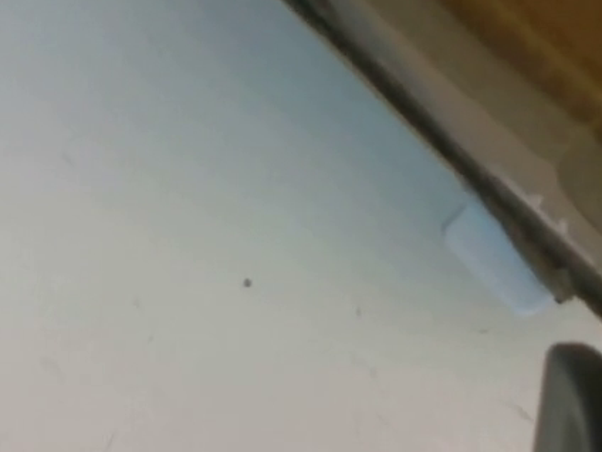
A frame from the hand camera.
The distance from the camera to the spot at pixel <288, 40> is 35 centimetres.
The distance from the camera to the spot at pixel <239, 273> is 33 centimetres.
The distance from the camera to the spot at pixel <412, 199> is 34 centimetres.
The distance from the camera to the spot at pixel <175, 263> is 33 centimetres.
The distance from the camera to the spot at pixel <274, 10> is 35 centimetres.
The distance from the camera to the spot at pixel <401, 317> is 33 centimetres.
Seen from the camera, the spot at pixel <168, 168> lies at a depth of 34 centimetres.
